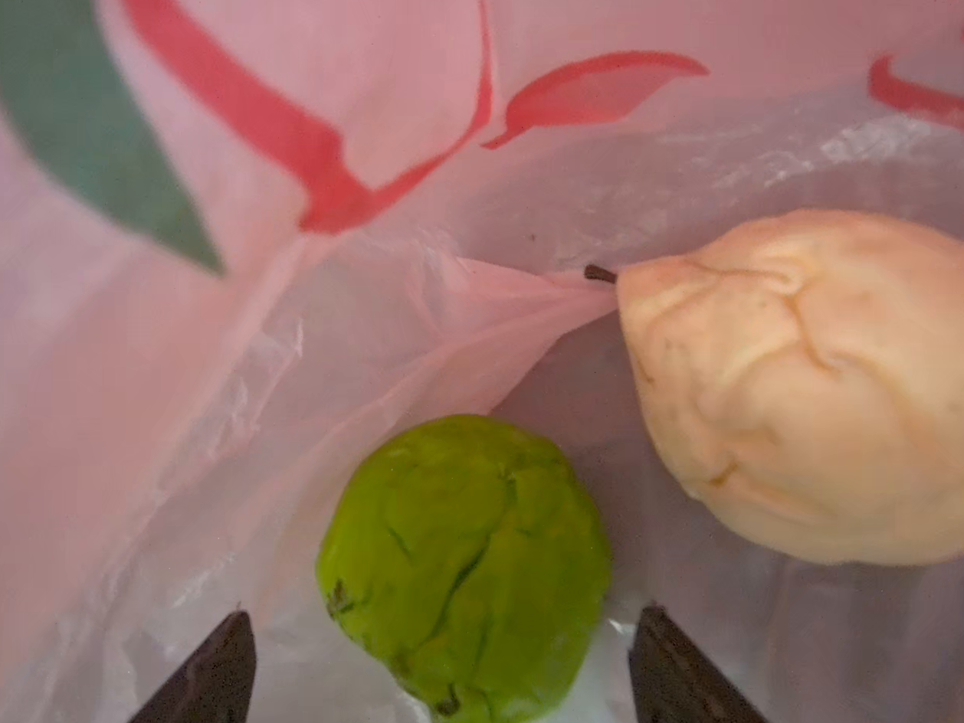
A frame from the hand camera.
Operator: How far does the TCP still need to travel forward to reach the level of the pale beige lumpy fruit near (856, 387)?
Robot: 1.6 cm
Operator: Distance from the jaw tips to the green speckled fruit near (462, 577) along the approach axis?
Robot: 1.8 cm
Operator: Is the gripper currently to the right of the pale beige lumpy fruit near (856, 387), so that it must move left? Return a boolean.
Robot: False
